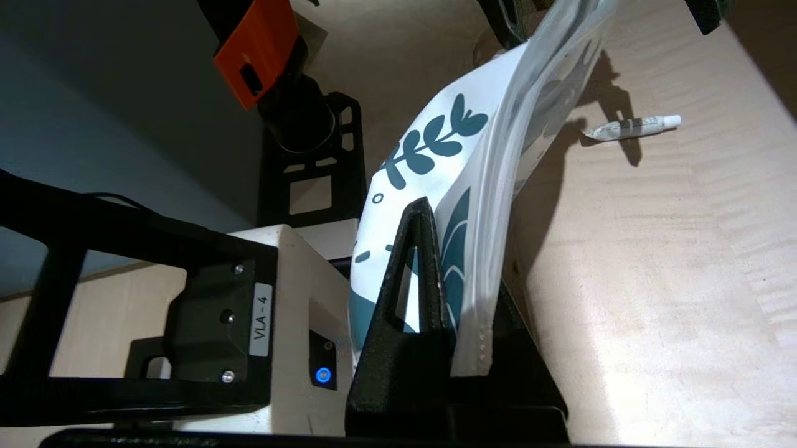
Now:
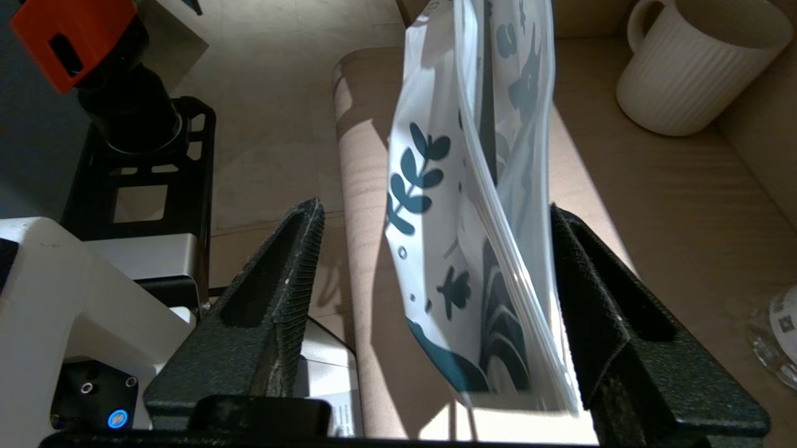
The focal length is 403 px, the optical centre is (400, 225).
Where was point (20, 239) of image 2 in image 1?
[277, 244]
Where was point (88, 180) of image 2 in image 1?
[269, 178]
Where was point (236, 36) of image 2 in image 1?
[351, 18]
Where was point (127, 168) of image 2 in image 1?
[297, 165]
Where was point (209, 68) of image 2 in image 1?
[330, 55]
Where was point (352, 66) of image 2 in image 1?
[495, 42]
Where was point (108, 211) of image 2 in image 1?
[288, 204]
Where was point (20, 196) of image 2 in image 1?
[209, 193]
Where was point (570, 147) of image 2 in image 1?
[764, 93]
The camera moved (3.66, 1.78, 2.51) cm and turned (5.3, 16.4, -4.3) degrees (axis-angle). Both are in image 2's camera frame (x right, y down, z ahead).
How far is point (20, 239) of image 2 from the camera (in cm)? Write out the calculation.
In image 1: (277, 244)
Lens distortion: small
Without the rotation = (277, 244) rotated by (-5.3, -16.4, 4.3) degrees = (130, 272)
Disparity in x = 130 - 20 = 110 px
Pixels from centre = 130 - 400 = -270 px
Depth = (focal length × move right - pixels from centre × move ahead) / disparity = (403 × 3.66 - (-270) × 2.51) / 110 = (1474.98 - (-677.7)) / 110 = 2152.68 / 110 = 19.6 cm
